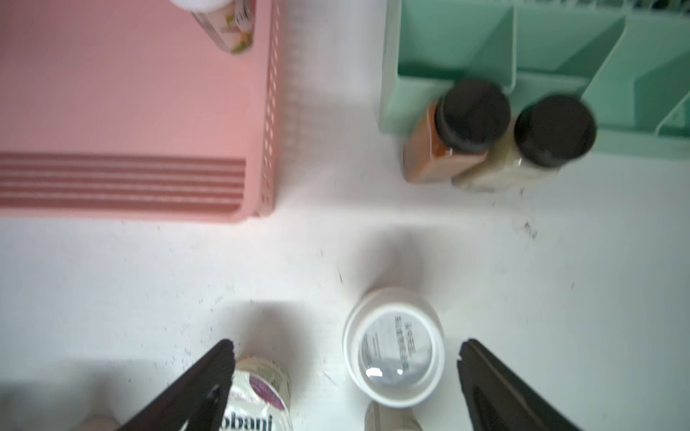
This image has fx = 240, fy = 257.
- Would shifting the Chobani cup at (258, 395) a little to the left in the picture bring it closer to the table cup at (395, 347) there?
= no
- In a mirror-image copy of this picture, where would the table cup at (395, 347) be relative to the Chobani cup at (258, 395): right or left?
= left
